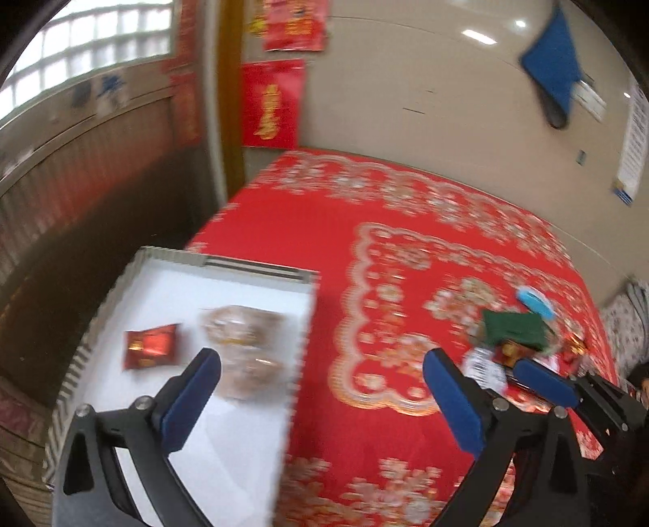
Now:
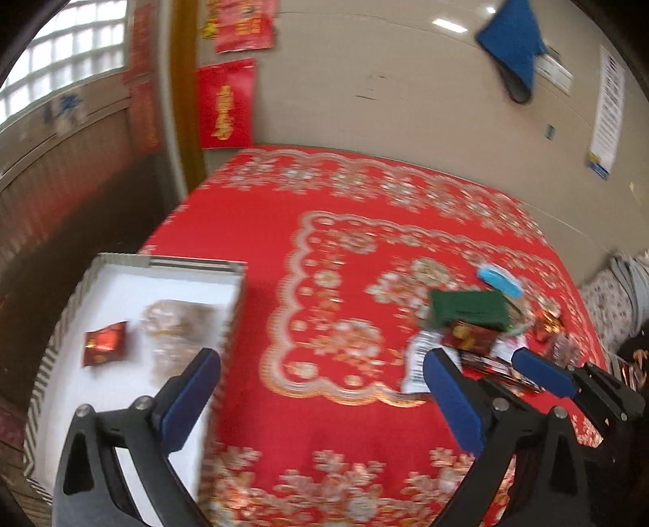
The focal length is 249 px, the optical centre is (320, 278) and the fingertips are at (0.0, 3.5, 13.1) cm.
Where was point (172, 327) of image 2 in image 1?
[243, 336]
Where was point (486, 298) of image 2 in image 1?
[528, 320]
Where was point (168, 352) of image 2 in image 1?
[240, 363]
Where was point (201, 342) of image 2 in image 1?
[274, 352]
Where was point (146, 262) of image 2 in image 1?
[201, 261]
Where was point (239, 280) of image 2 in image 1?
[314, 290]
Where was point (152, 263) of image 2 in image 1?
[208, 263]
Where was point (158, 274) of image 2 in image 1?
[213, 275]
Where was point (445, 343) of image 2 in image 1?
[495, 360]
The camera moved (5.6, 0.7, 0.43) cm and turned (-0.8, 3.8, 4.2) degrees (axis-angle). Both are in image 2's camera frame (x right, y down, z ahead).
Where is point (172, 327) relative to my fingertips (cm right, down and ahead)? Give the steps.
Same point in image 1: (243, 336)
Lens distortion: too large to triangulate
Depth by eye ~ 18.4 cm
Right of the camera ~ -12.7 cm
Down from the camera ~ 4.2 cm
From the fingertips = (right, down, depth) - fingertips = (-12.7, 4.2, 18.4) - (0.0, 3.5, 13.1) = (-12.7, 0.7, 5.3) cm
Between the fingers? no
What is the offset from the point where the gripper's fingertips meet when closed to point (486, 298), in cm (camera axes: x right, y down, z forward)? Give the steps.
Same point in image 1: (528, 320)
Lens distortion: too large to triangulate
Depth by eye ~ 23.6 cm
Right of the camera ~ 18.8 cm
Down from the camera ~ 2.3 cm
From the fingertips = (right, down, depth) - fingertips = (18.8, 2.3, 23.6) - (0.0, 3.5, 13.1) = (18.8, -1.2, 10.5) cm
Between the fingers? no
